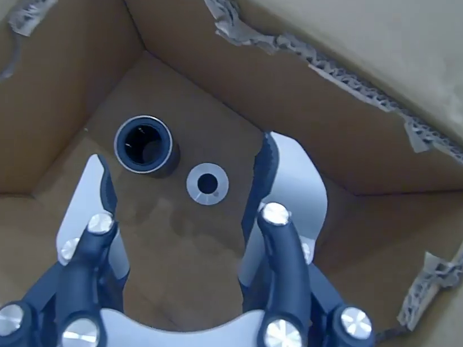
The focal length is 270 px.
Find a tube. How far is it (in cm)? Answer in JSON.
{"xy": [144, 146], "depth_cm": 26.9}
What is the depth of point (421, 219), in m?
0.163
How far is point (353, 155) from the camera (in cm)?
20.4
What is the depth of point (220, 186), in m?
0.237
